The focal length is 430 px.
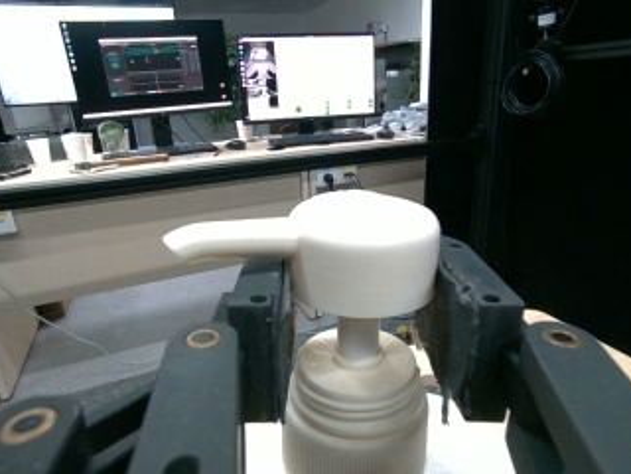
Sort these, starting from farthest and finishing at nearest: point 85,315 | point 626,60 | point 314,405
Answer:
point 85,315
point 626,60
point 314,405

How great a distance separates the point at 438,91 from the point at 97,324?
5.809ft

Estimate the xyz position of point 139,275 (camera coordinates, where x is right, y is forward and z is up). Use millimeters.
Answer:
(-645, 1562, -141)

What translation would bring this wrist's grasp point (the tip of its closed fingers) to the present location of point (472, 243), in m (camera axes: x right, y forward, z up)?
(0.538, 1.379, -0.018)

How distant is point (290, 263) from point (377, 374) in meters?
0.03

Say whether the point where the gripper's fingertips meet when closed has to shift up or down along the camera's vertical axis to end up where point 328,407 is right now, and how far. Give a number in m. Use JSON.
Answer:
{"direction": "down", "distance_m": 0.030}

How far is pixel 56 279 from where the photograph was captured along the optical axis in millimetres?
1459

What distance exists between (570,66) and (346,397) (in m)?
1.35

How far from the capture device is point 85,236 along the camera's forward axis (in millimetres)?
1449

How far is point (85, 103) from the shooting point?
1648mm

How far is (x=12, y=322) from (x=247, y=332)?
1.95 m

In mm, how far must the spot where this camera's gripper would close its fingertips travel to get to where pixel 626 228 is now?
1282

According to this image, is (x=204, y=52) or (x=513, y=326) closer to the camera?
(x=513, y=326)

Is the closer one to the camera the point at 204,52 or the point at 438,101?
the point at 438,101

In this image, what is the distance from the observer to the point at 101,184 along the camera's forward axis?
960 mm

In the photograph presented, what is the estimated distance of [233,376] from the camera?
0.06 m

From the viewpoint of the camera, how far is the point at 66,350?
1.78 metres

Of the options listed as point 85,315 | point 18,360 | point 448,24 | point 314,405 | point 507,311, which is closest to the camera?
point 507,311

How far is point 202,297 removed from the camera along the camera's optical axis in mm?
2209

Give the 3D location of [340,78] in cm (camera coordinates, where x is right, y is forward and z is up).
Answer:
(10.7, 185.1, 69.0)

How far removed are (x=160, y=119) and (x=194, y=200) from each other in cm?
52.3

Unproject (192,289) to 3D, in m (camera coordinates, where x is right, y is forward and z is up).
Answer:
(-0.666, 2.313, -0.283)

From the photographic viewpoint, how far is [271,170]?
3.644 ft

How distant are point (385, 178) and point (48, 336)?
5.379 ft

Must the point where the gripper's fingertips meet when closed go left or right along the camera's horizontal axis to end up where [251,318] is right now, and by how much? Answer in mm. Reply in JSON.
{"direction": "left", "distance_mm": 23}

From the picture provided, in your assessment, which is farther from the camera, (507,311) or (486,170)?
(486,170)

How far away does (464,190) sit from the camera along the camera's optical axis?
1433 mm
